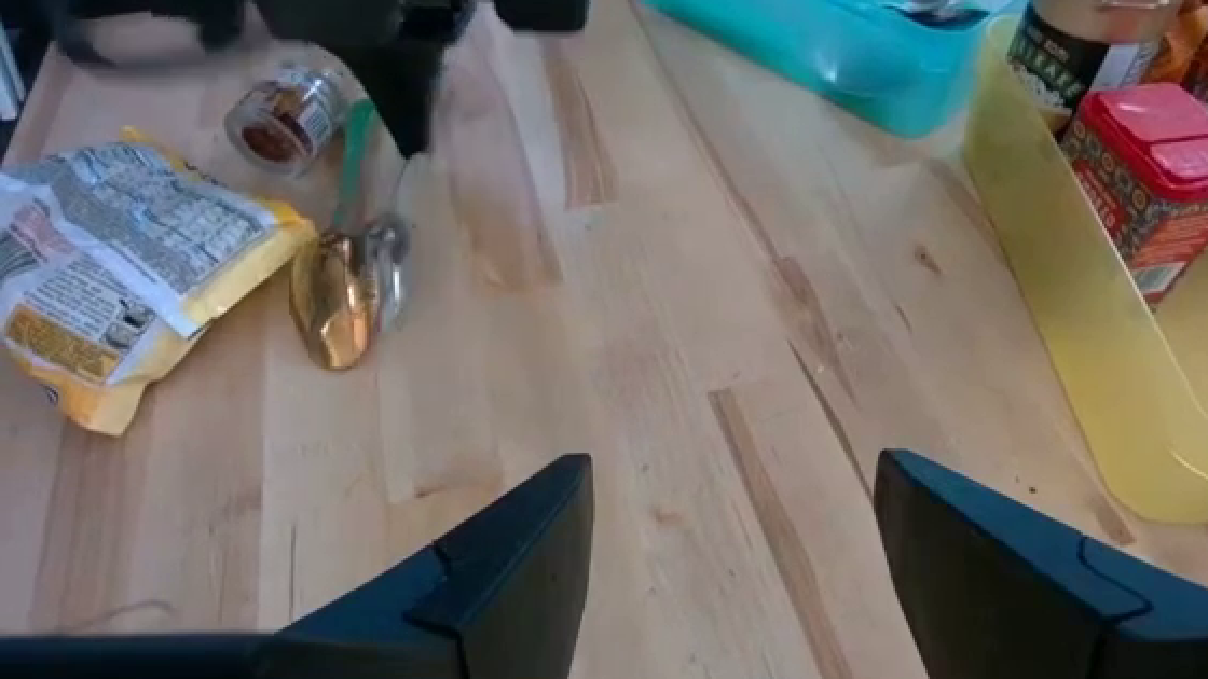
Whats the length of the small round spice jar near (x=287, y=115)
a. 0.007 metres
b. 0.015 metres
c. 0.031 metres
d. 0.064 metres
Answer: d.
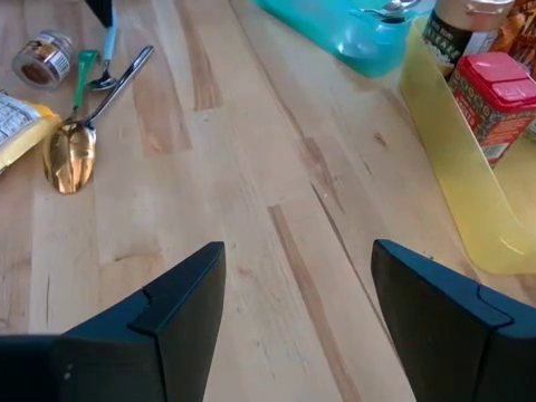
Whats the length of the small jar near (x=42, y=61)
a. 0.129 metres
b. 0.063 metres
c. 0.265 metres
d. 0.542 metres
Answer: b.
